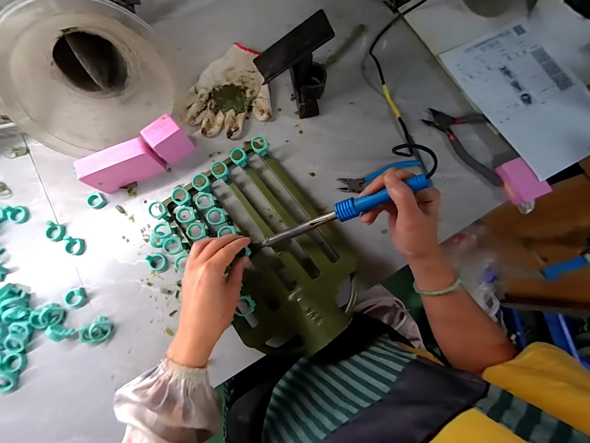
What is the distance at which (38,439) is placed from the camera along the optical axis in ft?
1.26

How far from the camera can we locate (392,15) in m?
0.57

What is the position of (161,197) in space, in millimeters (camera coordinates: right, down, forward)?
(-235, -42, 473)

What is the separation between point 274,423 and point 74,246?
41.5 cm

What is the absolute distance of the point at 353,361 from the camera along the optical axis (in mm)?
350

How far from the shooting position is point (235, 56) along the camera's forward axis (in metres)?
0.51

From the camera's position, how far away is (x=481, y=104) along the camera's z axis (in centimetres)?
51.8

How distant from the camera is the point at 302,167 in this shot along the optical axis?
0.48m

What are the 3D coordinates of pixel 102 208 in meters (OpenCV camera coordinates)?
(-0.330, -0.022, 0.461)

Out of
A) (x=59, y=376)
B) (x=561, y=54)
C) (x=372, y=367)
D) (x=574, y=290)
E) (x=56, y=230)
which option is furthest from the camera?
(x=574, y=290)

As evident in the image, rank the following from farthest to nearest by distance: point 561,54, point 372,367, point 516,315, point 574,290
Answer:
point 516,315
point 574,290
point 561,54
point 372,367

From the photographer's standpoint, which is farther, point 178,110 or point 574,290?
point 574,290

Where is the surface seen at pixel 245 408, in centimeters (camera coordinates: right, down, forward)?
(-7.7, 29.2, 41.9)

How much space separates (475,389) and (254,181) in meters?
0.39

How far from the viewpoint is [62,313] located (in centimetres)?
42.3

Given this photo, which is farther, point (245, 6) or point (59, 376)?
point (245, 6)

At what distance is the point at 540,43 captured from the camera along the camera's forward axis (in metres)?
0.55

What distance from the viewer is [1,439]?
38.4 cm

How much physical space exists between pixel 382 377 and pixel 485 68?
0.60m

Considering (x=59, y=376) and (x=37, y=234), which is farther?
(x=37, y=234)

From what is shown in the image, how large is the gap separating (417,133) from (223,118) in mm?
363

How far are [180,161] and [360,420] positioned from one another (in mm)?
461

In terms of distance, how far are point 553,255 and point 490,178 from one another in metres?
0.35
